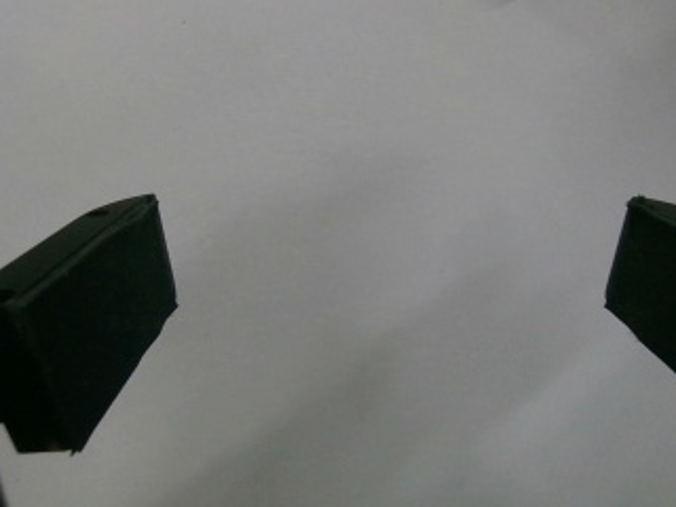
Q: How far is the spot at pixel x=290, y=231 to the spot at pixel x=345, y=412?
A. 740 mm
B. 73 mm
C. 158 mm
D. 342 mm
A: B
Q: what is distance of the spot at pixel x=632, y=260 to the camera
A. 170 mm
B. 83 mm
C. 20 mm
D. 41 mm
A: B
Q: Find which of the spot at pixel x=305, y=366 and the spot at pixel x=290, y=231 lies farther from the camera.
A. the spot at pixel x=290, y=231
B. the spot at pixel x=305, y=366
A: A
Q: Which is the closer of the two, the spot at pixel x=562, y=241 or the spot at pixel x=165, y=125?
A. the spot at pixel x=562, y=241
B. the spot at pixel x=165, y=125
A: A
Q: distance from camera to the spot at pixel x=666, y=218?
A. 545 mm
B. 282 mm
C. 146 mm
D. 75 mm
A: D
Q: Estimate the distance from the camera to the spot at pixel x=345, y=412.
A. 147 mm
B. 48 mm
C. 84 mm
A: A
